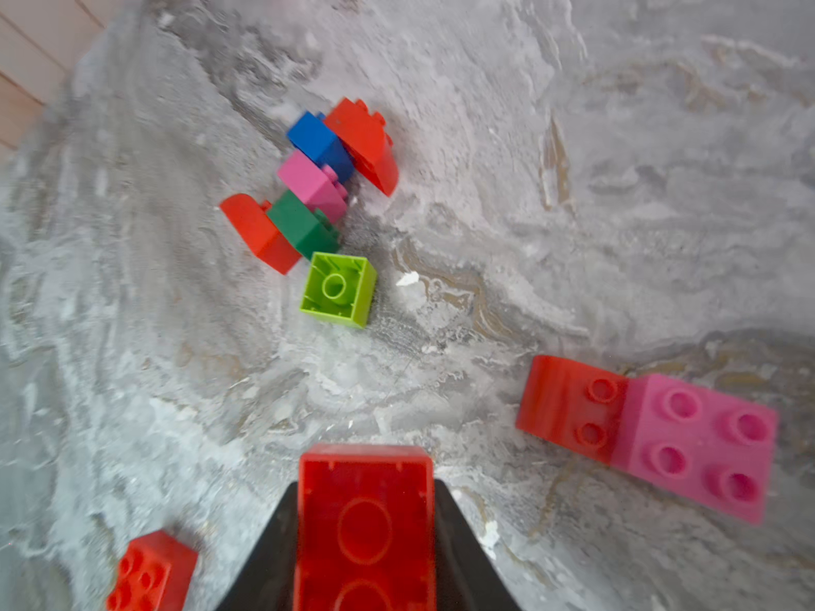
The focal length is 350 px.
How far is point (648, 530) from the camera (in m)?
0.13
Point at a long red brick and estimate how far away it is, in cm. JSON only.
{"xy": [365, 482], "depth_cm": 8.1}
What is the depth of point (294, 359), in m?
0.20
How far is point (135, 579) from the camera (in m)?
0.17
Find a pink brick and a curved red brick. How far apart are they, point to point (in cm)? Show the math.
Pink brick: at (695, 444), depth ~ 10.7 cm
Curved red brick: at (569, 407), depth ~ 13.5 cm
Offset across the image ~ 2.3 cm
Depth offset = 13.5 - 10.7 = 2.8 cm
Distance = sqrt(offset across the image**2 + depth offset**2) = sqrt(2.3**2 + 2.8**2) = 3.6 cm
